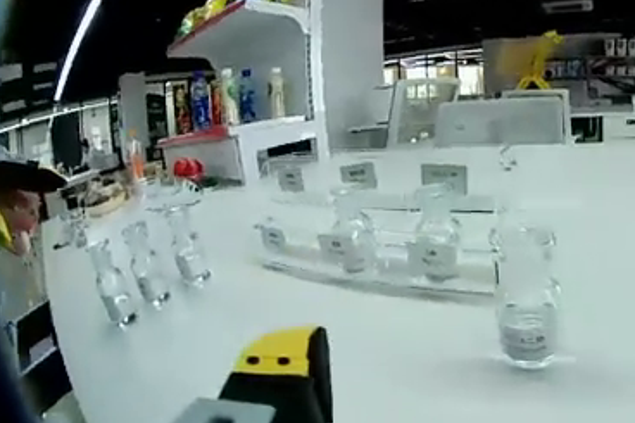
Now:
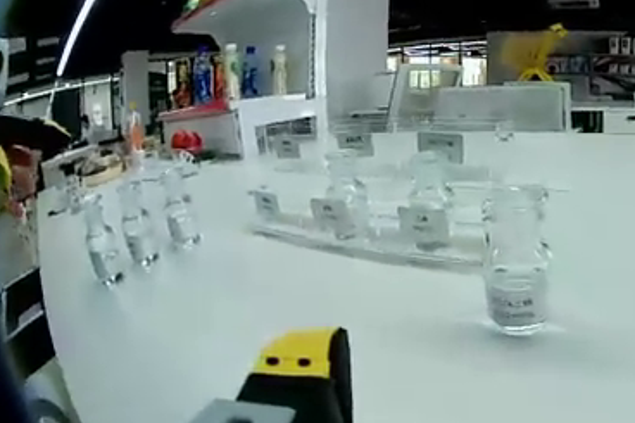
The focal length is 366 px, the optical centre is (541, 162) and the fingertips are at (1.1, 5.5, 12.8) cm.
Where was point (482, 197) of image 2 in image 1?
[488, 227]
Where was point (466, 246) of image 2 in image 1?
[475, 275]
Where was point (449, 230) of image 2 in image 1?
[457, 259]
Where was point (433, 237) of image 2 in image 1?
[442, 270]
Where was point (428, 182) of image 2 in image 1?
[435, 215]
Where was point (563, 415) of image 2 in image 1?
out of view
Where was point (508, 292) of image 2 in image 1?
[520, 330]
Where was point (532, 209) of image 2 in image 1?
[540, 250]
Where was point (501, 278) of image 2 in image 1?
[512, 314]
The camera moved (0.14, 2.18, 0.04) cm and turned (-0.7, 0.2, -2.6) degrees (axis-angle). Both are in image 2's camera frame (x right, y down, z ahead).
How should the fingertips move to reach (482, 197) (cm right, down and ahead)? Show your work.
Same point in image 1: (488, 227)
Lens distortion: small
With the camera's turn undone = (488, 227) rotated by (0.7, -0.2, 2.6) degrees = (484, 220)
Shift in y = 220 − 197 = 23 px
Pixels from centre = 220 − 162 = 58 px
Depth = (focal length × move down − pixels from centre × move ahead) / shift = (366 × 2.18 − 58 × 0.04) / 23 = (797.88 − 2.32) / 23 = 795.56 / 23 = 34.6 cm
Right of the camera ≈ -5.7 cm
Down from the camera ≈ 3.4 cm
From the fingertips = (right, down, depth) − fingertips = (-5.7, 3.4, 34.6) − (1.1, 5.5, 12.8) = (-6.8, -2.1, 21.8) cm
Between the fingers? no
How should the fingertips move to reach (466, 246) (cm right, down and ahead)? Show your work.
Same point in image 1: (475, 275)
Lens distortion: too large to triangulate
Depth ≈ 31.6 cm
Right of the camera ≈ -6.7 cm
Down from the camera ≈ 7.5 cm
From the fingertips = (right, down, depth) − fingertips = (-6.7, 7.5, 31.6) − (1.1, 5.5, 12.8) = (-7.8, 2.0, 18.8) cm
Between the fingers? no
